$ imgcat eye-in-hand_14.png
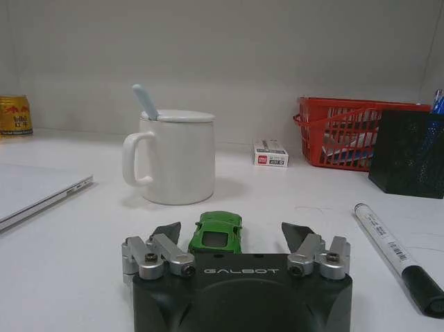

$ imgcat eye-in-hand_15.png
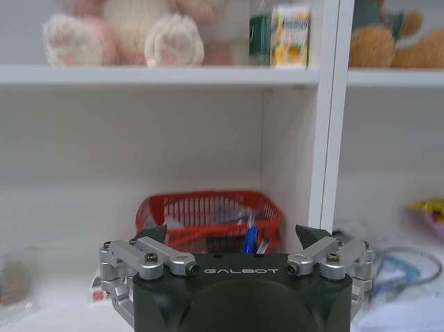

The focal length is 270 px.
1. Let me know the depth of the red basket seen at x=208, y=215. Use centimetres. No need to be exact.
approx. 60 centimeters
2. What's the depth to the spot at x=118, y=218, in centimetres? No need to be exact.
approx. 59 centimeters
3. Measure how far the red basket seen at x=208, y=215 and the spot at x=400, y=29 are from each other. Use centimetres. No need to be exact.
approx. 51 centimeters
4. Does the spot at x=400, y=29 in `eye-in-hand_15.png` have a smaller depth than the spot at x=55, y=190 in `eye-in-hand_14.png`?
no
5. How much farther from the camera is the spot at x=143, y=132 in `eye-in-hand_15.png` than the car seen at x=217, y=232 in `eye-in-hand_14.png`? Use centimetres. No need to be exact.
35 centimeters
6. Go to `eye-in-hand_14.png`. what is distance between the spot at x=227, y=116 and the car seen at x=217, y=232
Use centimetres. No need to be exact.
approx. 47 centimeters
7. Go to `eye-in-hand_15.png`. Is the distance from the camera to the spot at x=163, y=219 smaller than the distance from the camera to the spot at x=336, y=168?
no
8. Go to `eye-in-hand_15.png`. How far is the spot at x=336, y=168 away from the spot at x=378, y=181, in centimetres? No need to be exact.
approx. 37 centimeters
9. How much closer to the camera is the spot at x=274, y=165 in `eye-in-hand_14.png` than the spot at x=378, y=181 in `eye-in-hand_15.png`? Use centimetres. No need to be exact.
19 centimeters
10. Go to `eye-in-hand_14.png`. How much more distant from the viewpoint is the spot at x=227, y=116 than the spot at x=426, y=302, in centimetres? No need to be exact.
approx. 48 centimeters
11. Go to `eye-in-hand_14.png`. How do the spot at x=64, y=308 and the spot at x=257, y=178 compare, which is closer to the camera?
the spot at x=64, y=308
